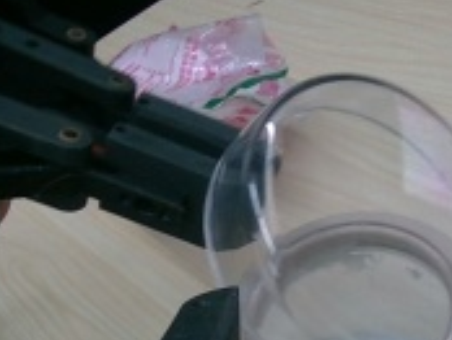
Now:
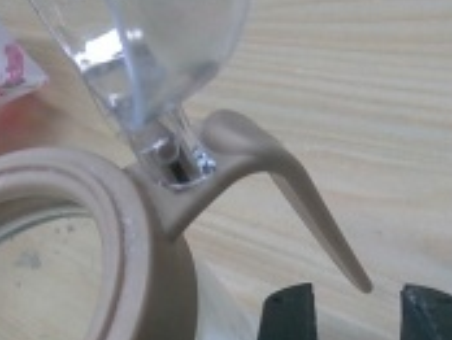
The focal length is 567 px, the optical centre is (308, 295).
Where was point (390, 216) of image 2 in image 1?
out of view
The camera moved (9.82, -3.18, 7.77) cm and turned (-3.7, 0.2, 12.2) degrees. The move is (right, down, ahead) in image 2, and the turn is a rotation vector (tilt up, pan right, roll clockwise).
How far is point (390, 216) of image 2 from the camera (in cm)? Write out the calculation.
In image 1: out of view, so can't triangulate
Depth by eye ≈ 19.4 cm
